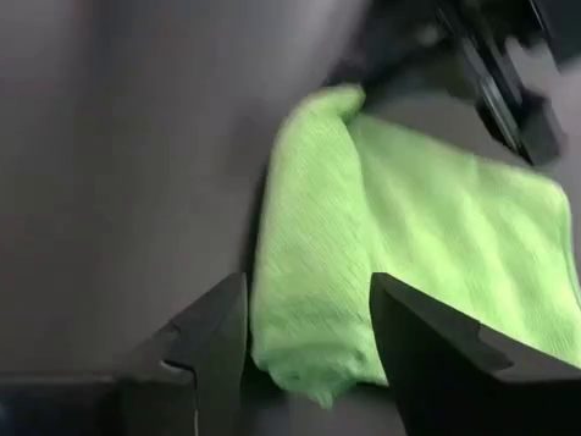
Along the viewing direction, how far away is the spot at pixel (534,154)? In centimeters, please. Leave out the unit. 20.9
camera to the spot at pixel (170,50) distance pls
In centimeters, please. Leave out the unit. 23.4
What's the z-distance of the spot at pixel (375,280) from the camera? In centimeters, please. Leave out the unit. 10.4
